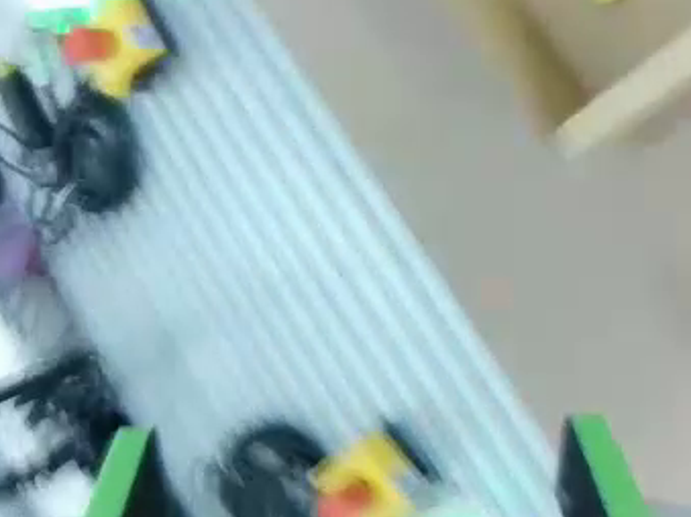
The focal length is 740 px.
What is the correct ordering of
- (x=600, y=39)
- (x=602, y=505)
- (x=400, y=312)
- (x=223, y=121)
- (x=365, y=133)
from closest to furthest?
(x=602, y=505), (x=600, y=39), (x=365, y=133), (x=400, y=312), (x=223, y=121)

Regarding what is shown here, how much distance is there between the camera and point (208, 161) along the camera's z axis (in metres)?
0.745

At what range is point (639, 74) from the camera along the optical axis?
0.276m

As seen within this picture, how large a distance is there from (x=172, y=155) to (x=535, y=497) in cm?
50.2

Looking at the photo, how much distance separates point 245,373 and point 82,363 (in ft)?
1.001

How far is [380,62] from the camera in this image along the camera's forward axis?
44.6cm

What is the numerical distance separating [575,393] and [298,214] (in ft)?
1.135

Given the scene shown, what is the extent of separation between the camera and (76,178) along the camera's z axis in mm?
846

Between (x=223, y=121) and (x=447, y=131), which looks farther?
(x=223, y=121)

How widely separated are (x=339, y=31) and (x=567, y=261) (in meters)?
0.203

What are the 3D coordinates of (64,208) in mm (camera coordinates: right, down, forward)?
(-350, -60, 874)

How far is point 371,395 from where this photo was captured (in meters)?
0.692

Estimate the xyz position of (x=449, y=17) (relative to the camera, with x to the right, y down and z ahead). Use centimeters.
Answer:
(6.1, -14.0, 41.2)

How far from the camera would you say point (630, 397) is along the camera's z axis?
40.2 centimetres

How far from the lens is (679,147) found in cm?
35.4

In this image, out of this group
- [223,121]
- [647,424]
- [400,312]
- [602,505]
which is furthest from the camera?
[223,121]

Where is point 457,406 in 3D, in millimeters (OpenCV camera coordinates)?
(98, 130, 636)

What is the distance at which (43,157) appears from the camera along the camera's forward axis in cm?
87.5

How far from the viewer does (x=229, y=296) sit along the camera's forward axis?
775mm

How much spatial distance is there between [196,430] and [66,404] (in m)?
0.215

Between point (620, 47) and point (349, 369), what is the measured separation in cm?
42.9

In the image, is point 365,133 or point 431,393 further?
point 431,393

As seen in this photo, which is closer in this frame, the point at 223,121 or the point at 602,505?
the point at 602,505
